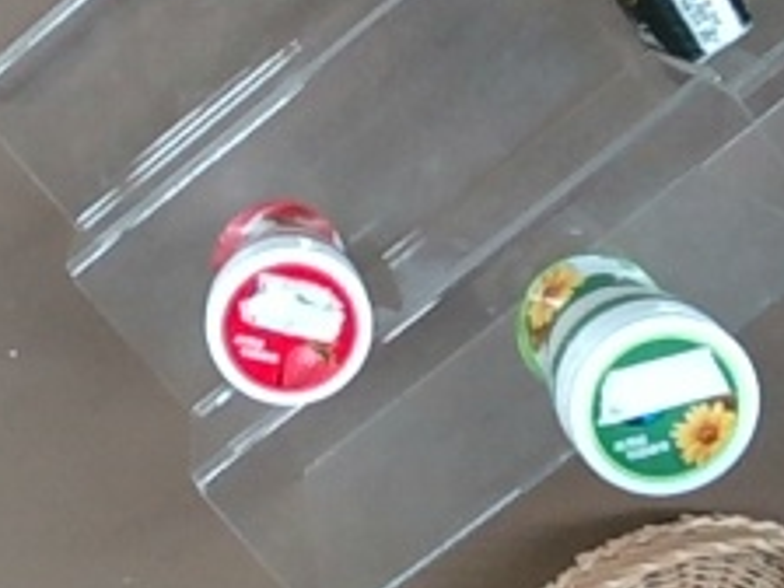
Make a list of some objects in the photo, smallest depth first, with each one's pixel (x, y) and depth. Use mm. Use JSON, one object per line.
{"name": "white tub with green lid", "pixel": [649, 390], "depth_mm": 370}
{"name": "white tub with red label", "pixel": [288, 320], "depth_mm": 400}

